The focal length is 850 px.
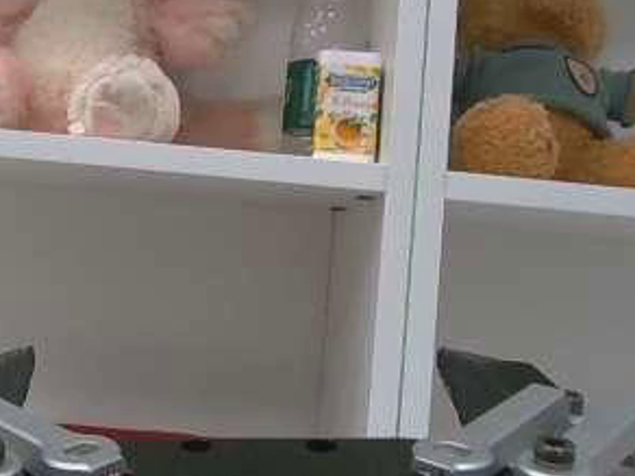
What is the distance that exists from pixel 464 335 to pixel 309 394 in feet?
0.484

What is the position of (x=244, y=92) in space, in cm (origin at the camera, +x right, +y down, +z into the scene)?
(-6.7, -13.3, 76.7)

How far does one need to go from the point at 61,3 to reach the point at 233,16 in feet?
0.448

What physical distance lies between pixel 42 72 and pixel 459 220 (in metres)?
0.365

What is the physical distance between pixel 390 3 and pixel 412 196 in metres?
0.136

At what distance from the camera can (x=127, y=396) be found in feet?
2.469

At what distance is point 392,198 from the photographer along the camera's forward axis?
547 millimetres

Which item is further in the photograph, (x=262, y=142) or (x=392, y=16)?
(x=262, y=142)

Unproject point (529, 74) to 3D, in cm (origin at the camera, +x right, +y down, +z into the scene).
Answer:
(16.3, -12.8, 68.1)

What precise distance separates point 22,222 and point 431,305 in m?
0.391

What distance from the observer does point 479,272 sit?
2.608 ft

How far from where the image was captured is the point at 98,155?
52.3 cm

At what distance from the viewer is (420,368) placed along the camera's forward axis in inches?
21.55

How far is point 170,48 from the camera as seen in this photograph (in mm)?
648

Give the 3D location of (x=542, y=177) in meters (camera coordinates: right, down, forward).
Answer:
(0.145, -0.041, 0.579)

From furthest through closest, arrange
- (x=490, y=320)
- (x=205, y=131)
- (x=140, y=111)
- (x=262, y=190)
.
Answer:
(x=490, y=320), (x=205, y=131), (x=262, y=190), (x=140, y=111)

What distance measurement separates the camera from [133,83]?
0.540m

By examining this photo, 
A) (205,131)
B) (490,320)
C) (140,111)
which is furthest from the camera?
(490,320)

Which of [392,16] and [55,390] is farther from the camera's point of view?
[55,390]

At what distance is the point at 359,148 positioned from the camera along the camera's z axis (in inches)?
22.69

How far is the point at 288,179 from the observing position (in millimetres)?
537

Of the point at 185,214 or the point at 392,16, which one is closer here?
the point at 392,16

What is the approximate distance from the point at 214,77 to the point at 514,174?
0.310 m
